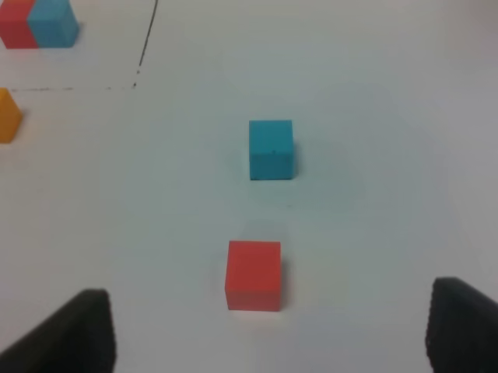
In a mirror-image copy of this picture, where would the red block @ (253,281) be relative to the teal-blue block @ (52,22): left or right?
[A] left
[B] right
[A]
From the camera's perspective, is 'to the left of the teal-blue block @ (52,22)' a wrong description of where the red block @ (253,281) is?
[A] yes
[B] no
[A]
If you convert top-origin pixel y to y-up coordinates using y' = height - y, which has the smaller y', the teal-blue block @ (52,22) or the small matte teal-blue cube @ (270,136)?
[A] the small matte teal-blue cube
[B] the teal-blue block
[A]
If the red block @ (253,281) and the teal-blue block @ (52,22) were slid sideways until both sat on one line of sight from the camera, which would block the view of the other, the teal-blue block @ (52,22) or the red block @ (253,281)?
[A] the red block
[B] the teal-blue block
[A]
